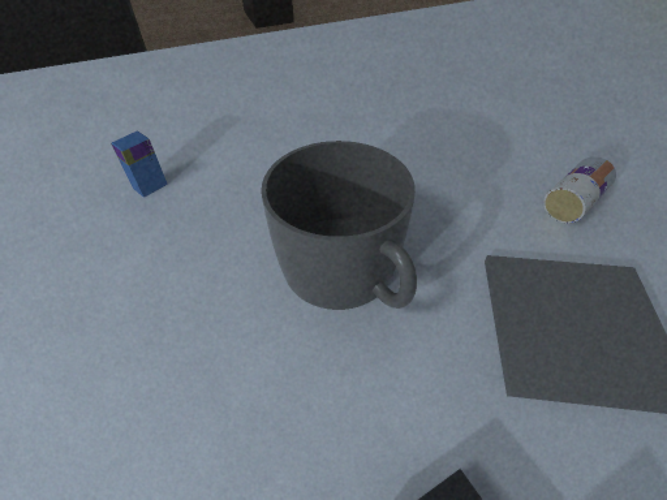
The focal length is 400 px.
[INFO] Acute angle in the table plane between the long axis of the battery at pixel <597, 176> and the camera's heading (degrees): 47
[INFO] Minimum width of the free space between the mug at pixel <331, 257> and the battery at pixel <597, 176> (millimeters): 139
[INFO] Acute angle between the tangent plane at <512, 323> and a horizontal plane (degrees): 0
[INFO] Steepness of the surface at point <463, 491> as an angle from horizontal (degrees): 0
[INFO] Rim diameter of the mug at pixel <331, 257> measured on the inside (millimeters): 91
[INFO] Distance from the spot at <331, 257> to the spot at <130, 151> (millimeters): 215
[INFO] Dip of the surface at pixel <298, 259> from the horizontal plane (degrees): 88
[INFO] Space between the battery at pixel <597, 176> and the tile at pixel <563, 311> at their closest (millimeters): 44
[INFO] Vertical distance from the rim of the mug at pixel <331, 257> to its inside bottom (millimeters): 70
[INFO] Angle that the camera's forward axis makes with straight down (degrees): 41
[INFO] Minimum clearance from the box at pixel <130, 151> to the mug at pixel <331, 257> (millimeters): 139
